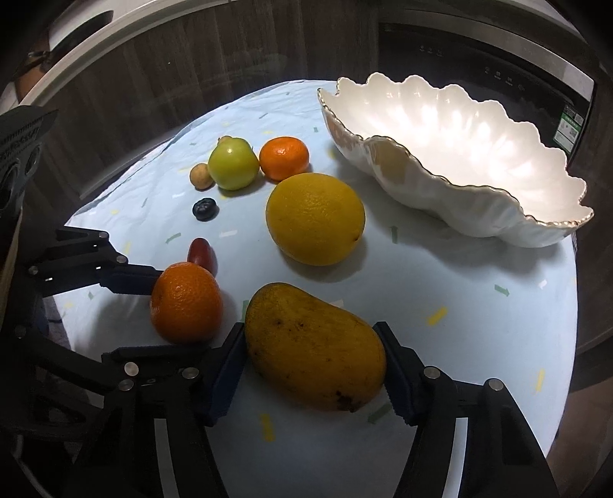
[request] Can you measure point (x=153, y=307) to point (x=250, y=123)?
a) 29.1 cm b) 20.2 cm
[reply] a
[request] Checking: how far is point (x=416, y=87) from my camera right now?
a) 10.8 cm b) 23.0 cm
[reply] b
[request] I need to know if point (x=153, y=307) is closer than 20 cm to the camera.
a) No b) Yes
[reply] b
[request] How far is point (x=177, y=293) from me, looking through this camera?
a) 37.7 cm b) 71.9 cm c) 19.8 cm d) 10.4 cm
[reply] d
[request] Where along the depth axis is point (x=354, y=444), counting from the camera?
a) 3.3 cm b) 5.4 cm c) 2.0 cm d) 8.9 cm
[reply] d
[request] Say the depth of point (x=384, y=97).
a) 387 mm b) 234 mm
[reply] b
